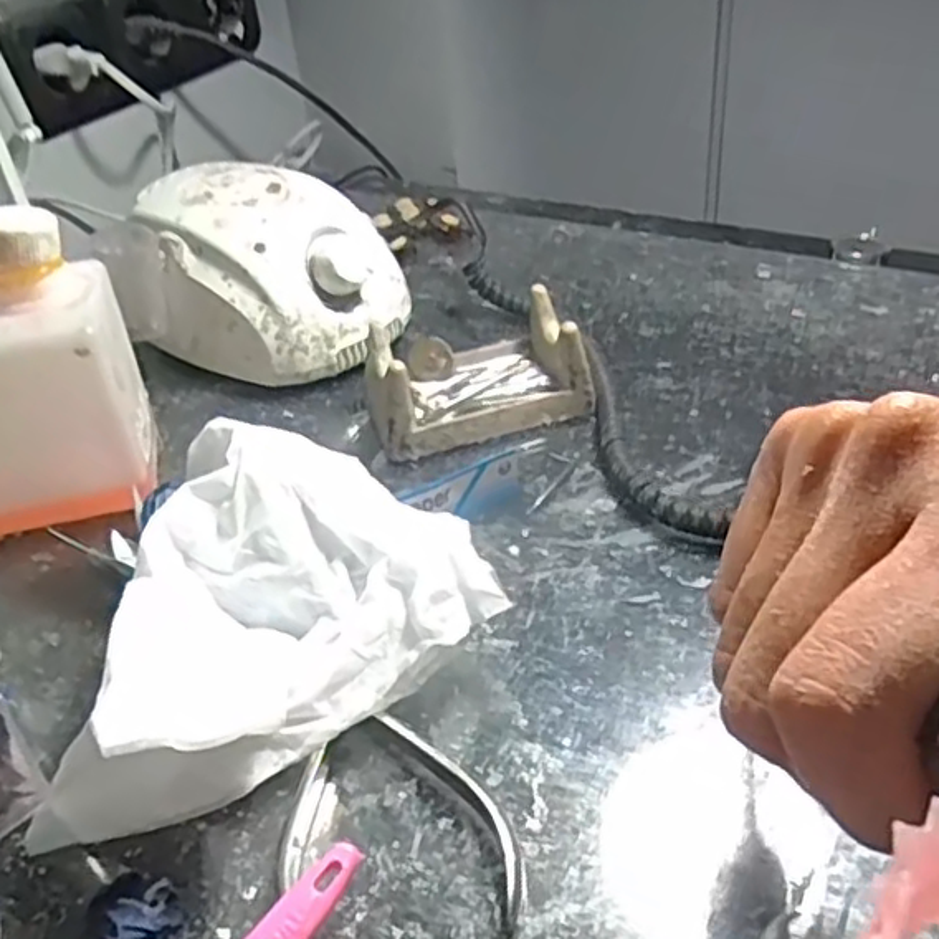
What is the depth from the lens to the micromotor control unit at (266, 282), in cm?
48.7
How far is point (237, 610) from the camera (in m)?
0.28
